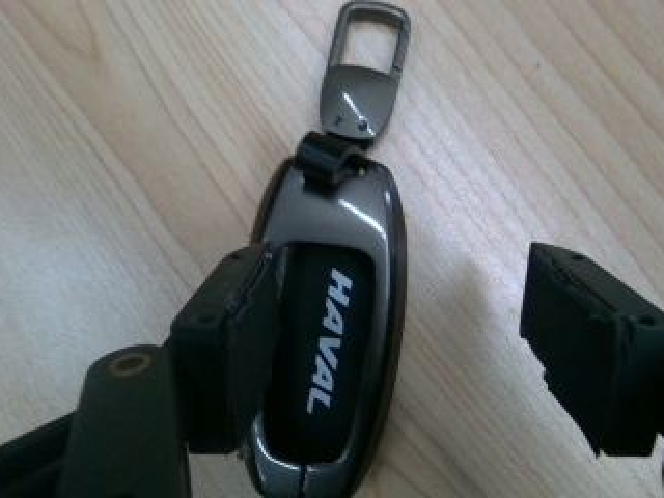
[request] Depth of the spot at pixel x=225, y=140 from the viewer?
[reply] Approx. 0.134m
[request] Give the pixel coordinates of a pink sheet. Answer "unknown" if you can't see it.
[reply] unknown
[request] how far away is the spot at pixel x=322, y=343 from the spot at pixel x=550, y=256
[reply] Approx. 0.053m
